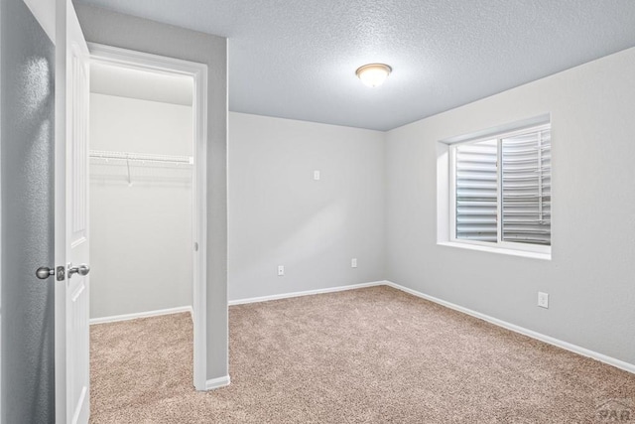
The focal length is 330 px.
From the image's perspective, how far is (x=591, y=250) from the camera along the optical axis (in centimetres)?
251

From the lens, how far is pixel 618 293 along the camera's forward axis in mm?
2361

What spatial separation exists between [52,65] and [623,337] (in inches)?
154

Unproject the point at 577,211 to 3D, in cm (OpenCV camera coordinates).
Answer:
(203, -1, 261)

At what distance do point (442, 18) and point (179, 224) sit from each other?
3064mm

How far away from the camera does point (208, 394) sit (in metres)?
2.03

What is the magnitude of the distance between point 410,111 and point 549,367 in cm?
275

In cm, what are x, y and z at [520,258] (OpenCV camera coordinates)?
(183, 42, 302)

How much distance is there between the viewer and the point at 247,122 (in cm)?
396

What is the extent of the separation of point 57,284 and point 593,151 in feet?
11.1

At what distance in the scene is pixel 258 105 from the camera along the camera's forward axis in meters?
3.65

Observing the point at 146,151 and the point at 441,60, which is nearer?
the point at 441,60

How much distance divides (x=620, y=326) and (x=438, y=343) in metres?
1.24

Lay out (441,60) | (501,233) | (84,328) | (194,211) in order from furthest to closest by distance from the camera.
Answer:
(501,233) > (441,60) > (194,211) > (84,328)

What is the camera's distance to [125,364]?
2400 millimetres

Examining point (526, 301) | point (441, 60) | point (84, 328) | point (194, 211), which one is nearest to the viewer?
point (84, 328)

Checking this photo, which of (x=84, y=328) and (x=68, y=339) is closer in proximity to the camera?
(x=68, y=339)

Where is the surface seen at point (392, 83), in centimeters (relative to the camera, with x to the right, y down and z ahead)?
(68, -116, 302)

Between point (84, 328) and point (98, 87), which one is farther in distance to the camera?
point (98, 87)

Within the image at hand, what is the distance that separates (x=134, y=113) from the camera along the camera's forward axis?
3.40 m

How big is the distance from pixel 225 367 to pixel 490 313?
8.41 feet

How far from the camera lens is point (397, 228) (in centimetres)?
459

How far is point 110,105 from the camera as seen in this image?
330 centimetres
